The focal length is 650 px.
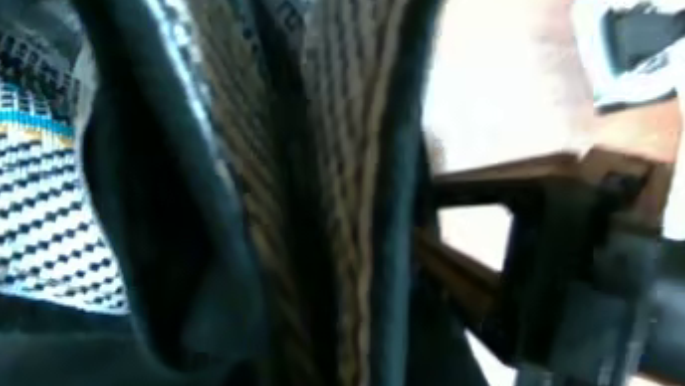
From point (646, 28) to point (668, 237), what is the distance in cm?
5.9

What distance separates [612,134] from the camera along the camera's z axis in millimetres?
342

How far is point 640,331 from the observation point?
0.177m

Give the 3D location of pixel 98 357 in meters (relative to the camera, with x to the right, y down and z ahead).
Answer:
(-0.083, 0.055, 0.219)

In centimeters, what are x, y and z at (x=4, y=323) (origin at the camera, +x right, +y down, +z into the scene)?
(-10.7, 4.1, 20.1)

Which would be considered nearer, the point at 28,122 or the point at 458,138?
the point at 28,122

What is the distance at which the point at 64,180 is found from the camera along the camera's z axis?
0.199 meters

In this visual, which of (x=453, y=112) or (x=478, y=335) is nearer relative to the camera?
(x=478, y=335)

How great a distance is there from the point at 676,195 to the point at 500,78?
121mm

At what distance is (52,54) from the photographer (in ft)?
0.636

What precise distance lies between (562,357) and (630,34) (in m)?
0.091

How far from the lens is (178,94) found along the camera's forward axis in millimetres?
85

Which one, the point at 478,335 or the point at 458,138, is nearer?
the point at 478,335

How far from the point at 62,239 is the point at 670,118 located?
318 mm

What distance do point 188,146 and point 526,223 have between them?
140mm

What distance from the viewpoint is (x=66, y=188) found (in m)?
0.200

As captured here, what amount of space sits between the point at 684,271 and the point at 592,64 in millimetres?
63

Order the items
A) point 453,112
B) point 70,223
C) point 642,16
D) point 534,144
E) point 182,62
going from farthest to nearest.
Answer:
point 534,144 > point 453,112 > point 70,223 > point 642,16 > point 182,62

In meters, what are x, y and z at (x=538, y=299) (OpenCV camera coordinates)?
(0.056, 0.030, 0.192)

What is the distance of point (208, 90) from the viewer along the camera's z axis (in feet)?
0.283

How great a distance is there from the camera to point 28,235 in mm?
198

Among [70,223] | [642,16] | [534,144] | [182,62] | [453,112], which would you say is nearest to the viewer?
[182,62]

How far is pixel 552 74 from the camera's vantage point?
0.316 metres
